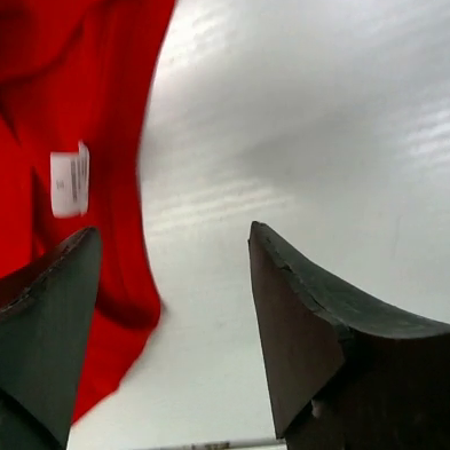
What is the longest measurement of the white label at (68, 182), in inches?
1.2 inches.

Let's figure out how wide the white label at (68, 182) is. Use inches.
0.7 inches.

